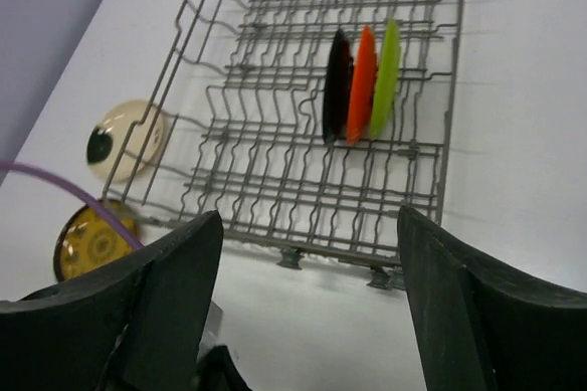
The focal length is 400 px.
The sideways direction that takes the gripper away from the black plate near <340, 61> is left.
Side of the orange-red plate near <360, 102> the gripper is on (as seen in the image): left
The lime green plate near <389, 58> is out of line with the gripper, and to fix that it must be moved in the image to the left.
